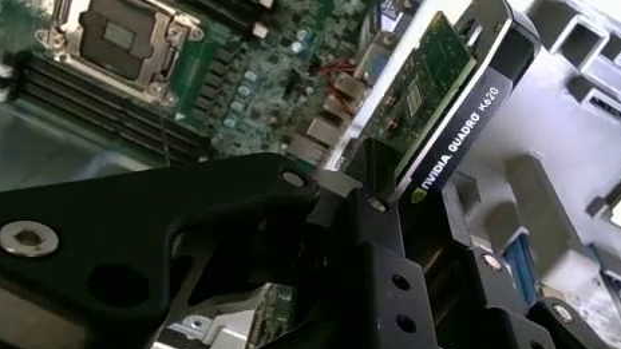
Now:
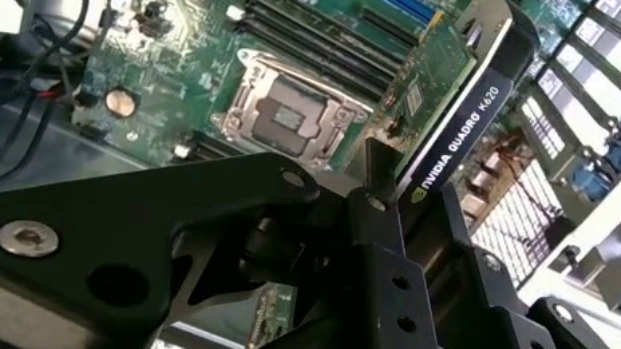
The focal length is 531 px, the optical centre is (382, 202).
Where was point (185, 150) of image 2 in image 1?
[6, 69]
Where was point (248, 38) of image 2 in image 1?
out of view
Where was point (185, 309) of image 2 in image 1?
on the gripper
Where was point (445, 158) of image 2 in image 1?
moved
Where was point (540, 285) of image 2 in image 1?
hidden
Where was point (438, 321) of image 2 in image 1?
on the gripper
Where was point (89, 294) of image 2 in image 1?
on the gripper
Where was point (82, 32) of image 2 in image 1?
out of view
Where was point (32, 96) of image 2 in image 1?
out of view
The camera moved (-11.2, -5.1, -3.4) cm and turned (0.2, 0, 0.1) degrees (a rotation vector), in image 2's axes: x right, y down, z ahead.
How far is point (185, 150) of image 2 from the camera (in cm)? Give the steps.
In image 1: (6, 69)
Lens distortion: small
With the camera's turn undone = (6, 69) rotated by (-0.2, 0, -0.1) degrees = (6, 72)
Shift in x = 6 - 185 = -179 px
Pixels from centre = 6 - 382 = -376 px
Depth = (focal length * move right - pixels from centre * move ahead) / shift = (531 * (-11.2) - (-376) * (-3.4)) / (-179) = (-5947.2 - 1278.4) / (-179) = -7225.6 / (-179) = 40.4 cm
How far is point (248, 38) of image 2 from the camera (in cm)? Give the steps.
In image 1: out of view, so can't triangulate
Depth by eye ≈ 36.7 cm
